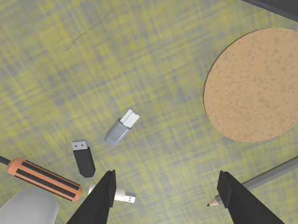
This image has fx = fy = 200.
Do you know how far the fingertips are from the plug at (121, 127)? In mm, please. 64 millimetres
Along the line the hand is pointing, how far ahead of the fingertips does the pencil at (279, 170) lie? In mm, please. 54 millimetres
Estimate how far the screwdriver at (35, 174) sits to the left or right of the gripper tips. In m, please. left: 0.126 metres
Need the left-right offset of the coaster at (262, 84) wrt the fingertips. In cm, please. right: 8.7 centimetres
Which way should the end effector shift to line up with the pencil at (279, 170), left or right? right
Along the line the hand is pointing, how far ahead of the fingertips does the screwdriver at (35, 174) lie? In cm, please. 4.3 centimetres
